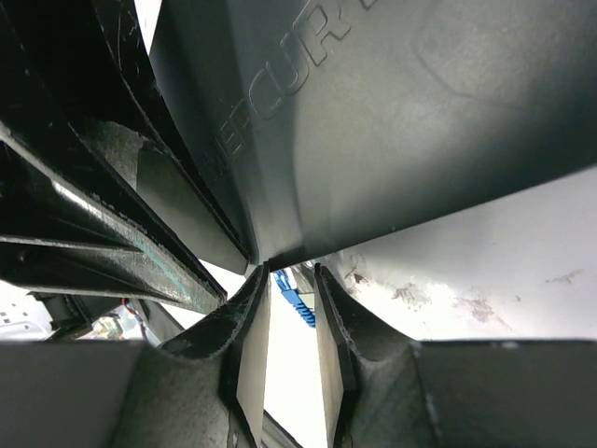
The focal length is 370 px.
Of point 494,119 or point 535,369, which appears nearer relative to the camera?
point 535,369

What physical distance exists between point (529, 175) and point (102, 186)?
0.111m

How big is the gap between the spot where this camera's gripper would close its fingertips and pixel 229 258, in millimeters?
31

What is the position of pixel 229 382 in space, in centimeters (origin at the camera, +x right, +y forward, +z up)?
(-1.2, 6.5, -2.8)

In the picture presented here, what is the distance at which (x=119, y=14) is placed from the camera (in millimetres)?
124

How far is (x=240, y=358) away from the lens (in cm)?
7.4

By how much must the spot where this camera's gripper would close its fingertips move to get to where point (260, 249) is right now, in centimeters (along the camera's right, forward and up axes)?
(-1.3, 0.1, 1.1)

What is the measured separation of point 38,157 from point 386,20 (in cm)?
9.3

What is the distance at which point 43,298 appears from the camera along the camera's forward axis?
20.47 inches

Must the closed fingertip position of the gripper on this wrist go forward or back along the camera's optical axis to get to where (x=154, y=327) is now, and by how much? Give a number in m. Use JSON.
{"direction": "forward", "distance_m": 0.422}

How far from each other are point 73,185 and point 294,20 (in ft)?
0.247

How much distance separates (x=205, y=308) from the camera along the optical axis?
138 millimetres

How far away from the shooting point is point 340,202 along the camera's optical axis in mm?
101

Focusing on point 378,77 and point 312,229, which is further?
point 312,229

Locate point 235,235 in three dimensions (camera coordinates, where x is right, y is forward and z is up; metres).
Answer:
(-0.026, 0.155, -0.005)

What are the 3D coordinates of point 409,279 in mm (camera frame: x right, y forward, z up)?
(40, 131, -20)

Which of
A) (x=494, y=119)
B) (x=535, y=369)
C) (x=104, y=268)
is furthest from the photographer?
(x=104, y=268)

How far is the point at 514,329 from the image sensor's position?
0.356ft

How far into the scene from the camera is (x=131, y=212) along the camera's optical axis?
117 mm

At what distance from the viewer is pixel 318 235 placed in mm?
116

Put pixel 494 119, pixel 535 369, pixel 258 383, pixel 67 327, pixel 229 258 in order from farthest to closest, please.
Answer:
pixel 67 327 → pixel 229 258 → pixel 258 383 → pixel 494 119 → pixel 535 369

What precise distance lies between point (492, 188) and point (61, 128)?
111mm

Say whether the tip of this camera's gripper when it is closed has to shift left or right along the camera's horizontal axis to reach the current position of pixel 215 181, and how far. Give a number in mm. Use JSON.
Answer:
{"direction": "left", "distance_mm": 32}

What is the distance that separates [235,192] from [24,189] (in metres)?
0.070

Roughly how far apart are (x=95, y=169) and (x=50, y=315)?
1.705 ft

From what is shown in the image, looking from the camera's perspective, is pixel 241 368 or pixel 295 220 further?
pixel 295 220

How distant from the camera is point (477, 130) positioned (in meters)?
0.066
